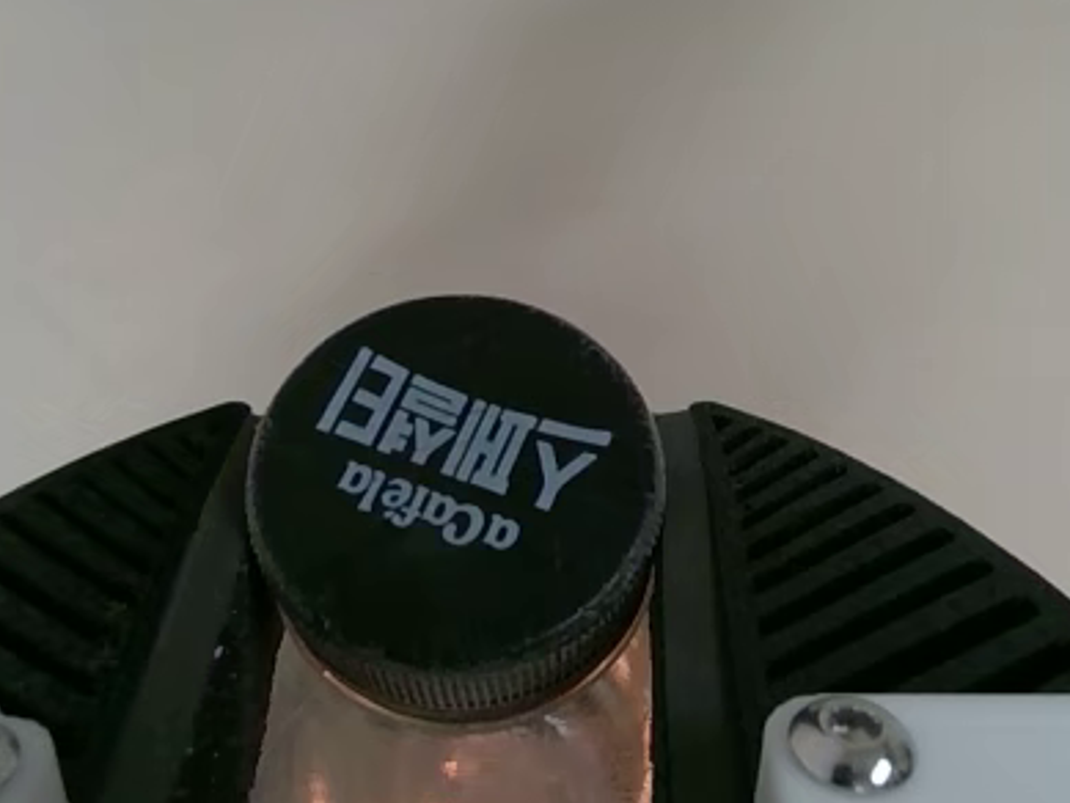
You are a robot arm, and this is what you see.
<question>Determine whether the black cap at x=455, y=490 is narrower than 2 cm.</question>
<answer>No</answer>
